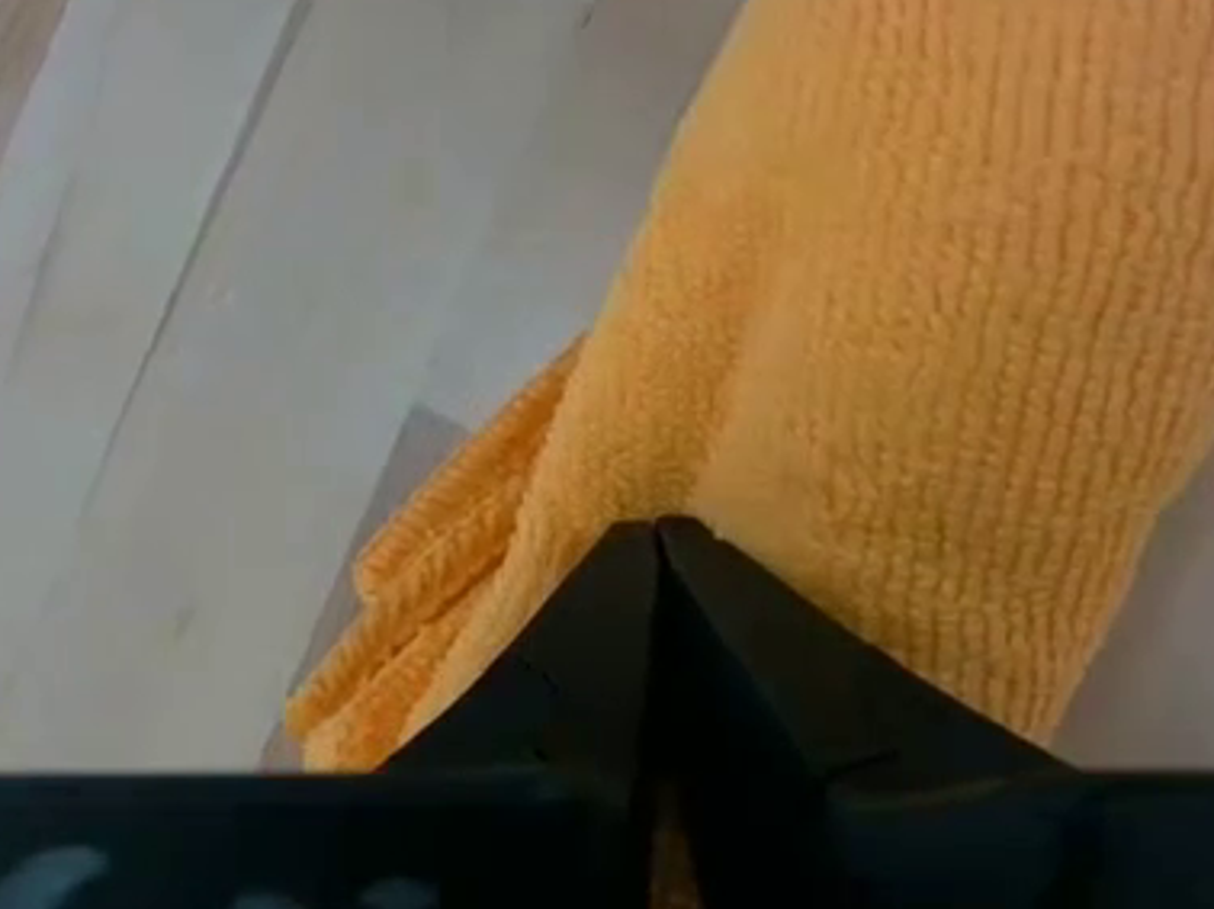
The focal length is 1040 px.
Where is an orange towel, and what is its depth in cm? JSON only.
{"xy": [1103, 8], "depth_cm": 8.9}
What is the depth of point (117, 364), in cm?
16.3
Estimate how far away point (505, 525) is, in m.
0.11
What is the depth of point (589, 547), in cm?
10.4
